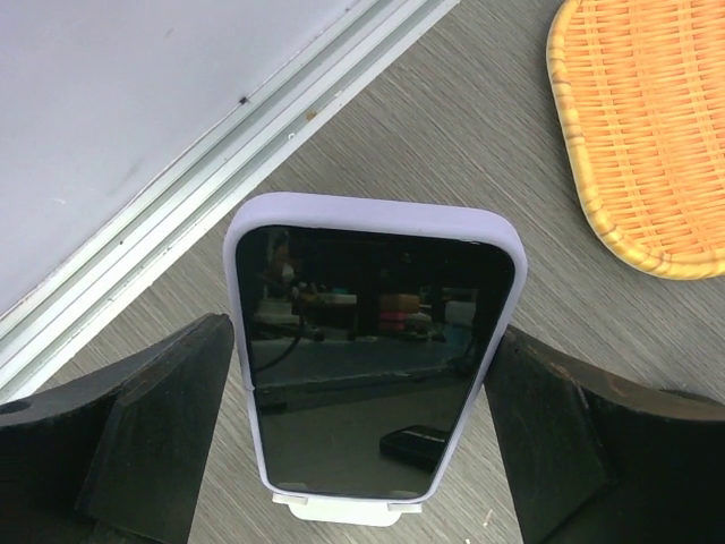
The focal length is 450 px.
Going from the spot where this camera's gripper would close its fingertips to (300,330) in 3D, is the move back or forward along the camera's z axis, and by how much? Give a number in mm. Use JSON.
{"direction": "back", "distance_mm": 29}

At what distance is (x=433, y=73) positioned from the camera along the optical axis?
291 millimetres

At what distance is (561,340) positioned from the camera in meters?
0.272

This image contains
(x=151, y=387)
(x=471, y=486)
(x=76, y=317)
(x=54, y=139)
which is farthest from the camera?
(x=76, y=317)

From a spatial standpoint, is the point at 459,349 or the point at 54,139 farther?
the point at 54,139

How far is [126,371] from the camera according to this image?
0.094m

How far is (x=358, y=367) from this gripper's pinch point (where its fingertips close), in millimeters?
22

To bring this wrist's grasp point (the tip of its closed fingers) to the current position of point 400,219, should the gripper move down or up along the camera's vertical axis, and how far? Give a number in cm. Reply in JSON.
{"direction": "up", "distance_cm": 3.1}

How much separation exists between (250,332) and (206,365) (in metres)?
0.018

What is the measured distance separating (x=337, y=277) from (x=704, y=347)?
0.277m

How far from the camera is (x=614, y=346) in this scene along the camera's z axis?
272 millimetres

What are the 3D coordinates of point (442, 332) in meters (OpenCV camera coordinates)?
(0.021, 0.016, 0.120)

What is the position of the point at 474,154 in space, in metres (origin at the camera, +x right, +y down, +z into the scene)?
(0.071, -0.077, 0.285)

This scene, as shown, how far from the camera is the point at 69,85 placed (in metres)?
0.213

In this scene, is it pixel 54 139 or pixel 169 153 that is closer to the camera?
pixel 54 139

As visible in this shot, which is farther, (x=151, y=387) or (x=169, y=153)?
(x=169, y=153)

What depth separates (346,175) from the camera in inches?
11.10

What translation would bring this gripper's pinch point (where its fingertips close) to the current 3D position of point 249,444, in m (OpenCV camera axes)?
(-0.064, 0.082, 0.112)

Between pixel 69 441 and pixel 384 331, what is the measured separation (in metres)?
0.074

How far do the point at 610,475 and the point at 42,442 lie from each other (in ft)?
0.284

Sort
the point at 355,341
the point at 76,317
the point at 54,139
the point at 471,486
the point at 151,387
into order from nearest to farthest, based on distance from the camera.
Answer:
the point at 151,387 → the point at 355,341 → the point at 54,139 → the point at 471,486 → the point at 76,317

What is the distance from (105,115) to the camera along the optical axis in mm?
244

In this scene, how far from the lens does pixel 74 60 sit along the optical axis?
204mm

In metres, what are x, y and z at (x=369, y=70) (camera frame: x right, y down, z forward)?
(0.004, -0.134, 0.293)

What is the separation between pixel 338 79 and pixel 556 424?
27.4 cm

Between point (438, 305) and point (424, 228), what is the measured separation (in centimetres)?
2.3

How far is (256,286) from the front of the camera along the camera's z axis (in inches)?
4.32
